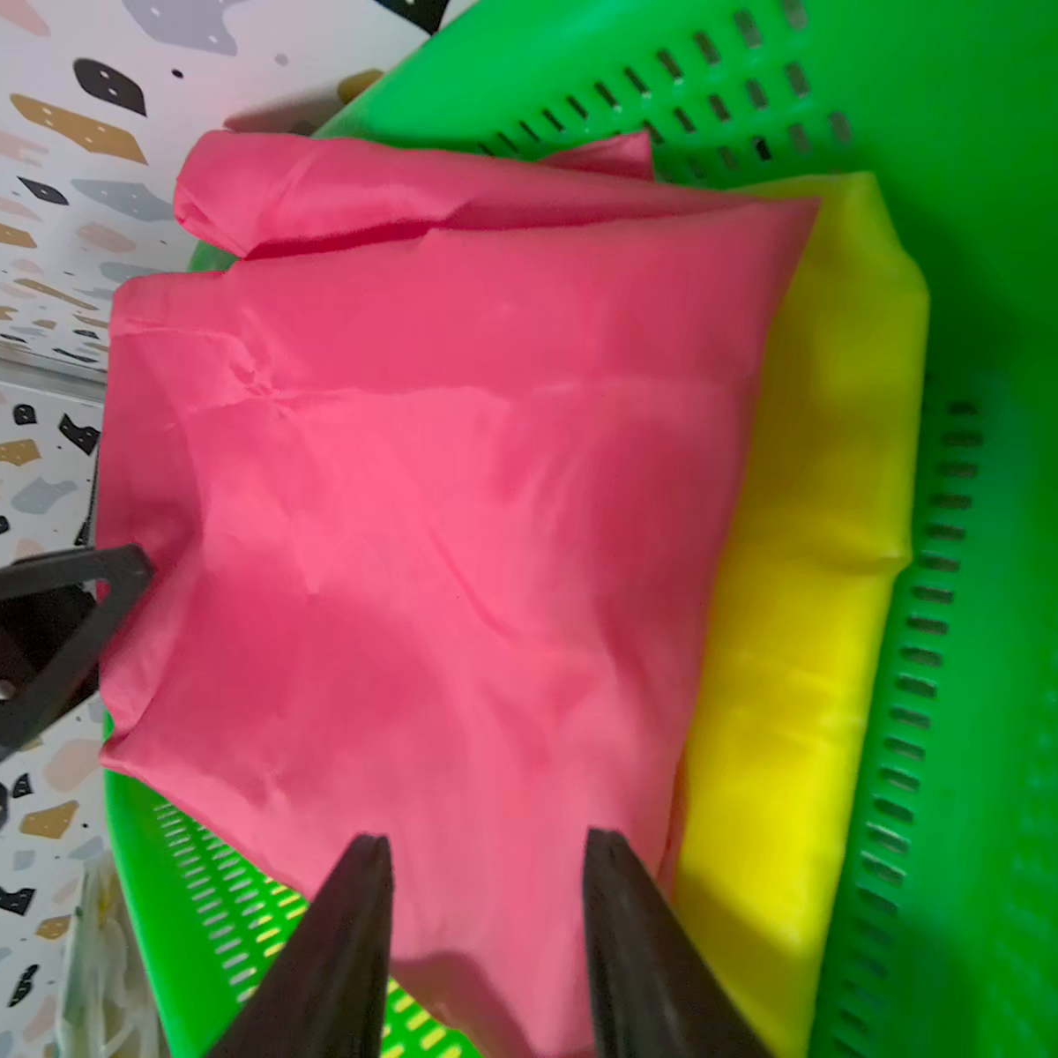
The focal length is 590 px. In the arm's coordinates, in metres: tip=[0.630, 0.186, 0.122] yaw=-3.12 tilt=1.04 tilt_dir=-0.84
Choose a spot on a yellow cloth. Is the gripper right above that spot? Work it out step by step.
Yellow cloth: at (816, 548)
Going straight down, the gripper lands at: (714, 808)
Offset right in the image ≈ 0.030 m
Offset up in the image ≈ 0.054 m
Image right, in the arm's axes = (cos(yaw), sin(yaw)) = (cos(-3.12), sin(-3.12)) = (-1.000, -0.022)
Image up, in the arm's axes = (-sin(yaw), cos(yaw)) = (0.022, -1.000)
Move = offset right · image right + offset up · image up = 0.030 · (-1.000, -0.022) + 0.054 · (0.022, -1.000) = (-0.029, -0.055) m
New position = tip + move = (0.630, 0.186) + (-0.029, -0.055) = (0.601, 0.131) m
Distance to move = √((-0.029)² + (-0.055)²) = 0.062 m
Lined up (within 0.02 m)? 0.062 ≥ 0.02, so no
